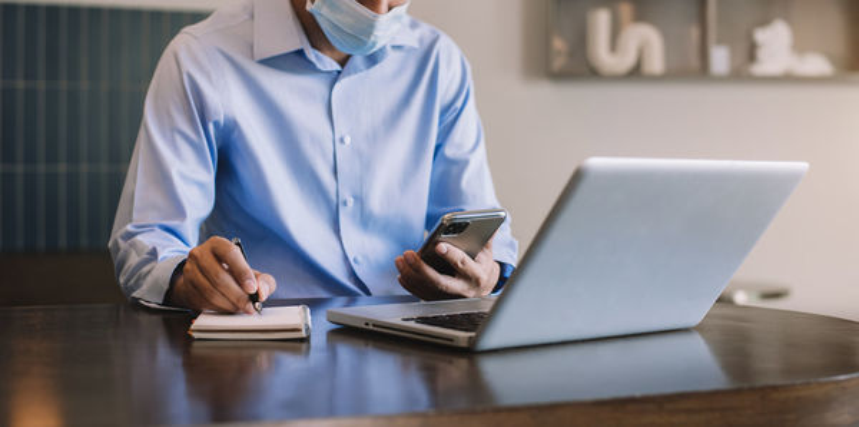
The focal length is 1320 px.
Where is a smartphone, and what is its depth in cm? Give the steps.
Pixel: (461, 235)
Edge pixels: (421, 258), (506, 211)
Apparent size = √((506 − 421)² + (258 − 211)²) = 97 px
Physical size ≈ 12.0 cm
Distance = focal length × physical size ÷ apparent size = 1320 × 12.0 ÷ 97 = 163.3 cm
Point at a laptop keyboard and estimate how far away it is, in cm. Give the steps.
Pixel: (454, 320)
Edge pixels: (404, 320), (488, 315)
Apparent size = √((488 − 404)² + (320 − 315)²) = 84 px
Physical size ≈ 8.8 cm
Distance = focal length × physical size ÷ apparent size = 1320 × 8.8 ÷ 84 = 138.3 cm
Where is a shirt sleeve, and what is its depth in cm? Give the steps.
Pixel: (168, 174)
Edge pixels: (139, 300), (196, 42)
Apparent size = √((196 − 139)² + (300 − 42)²) = 264 px
Physical size ≈ 36.9 cm
Distance = focal length × physical size ÷ apparent size = 1320 × 36.9 ÷ 264 = 184.5 cm
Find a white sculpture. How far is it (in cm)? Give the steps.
Pixel: (783, 55)
Edge pixels: (755, 42), (833, 73)
Apparent size = √((833 − 755)² + (73 − 42)²) = 84 px
Physical size ≈ 22.8 cm
Distance = focal length × physical size ÷ apparent size = 1320 × 22.8 ÷ 84 = 358.3 cm
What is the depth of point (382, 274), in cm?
201.7
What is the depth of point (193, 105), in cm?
189.2
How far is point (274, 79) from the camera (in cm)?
197.6
